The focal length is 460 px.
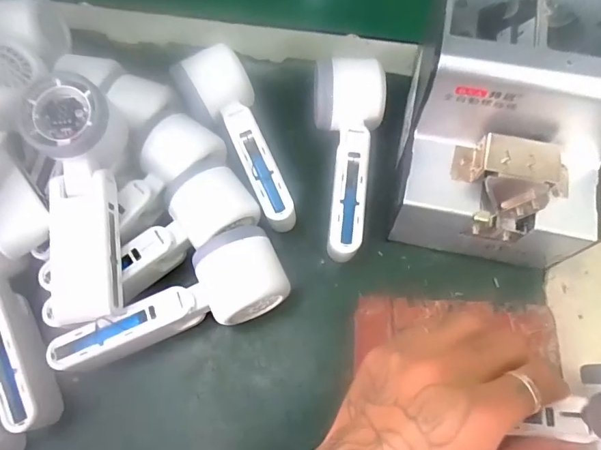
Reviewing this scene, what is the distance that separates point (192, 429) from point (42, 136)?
8.81 inches

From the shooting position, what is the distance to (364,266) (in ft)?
1.190

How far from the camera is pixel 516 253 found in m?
0.325

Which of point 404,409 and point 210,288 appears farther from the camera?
point 210,288

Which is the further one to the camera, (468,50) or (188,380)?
(188,380)

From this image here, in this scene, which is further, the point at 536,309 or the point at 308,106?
the point at 308,106

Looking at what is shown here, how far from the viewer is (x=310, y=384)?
329 millimetres

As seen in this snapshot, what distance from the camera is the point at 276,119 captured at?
393mm

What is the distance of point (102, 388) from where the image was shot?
0.328m

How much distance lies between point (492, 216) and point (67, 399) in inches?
12.70

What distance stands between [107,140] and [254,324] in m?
0.179

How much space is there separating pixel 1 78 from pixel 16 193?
81mm

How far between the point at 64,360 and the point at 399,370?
0.219 metres

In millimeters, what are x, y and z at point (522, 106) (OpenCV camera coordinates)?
(129, -69, 265)

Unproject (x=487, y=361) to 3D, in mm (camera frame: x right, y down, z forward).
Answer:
(94, 69, 230)

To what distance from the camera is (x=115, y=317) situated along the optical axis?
0.995 ft

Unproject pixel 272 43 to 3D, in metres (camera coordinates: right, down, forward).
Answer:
(-0.026, -0.174, 0.436)

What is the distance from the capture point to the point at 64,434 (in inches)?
12.55

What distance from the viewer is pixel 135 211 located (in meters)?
0.334

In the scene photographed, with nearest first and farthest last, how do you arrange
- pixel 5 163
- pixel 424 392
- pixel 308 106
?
pixel 424 392
pixel 5 163
pixel 308 106

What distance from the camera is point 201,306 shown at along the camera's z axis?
0.320 m

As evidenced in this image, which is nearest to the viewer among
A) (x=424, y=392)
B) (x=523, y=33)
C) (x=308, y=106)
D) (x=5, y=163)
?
(x=424, y=392)

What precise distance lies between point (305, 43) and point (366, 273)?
0.233 m
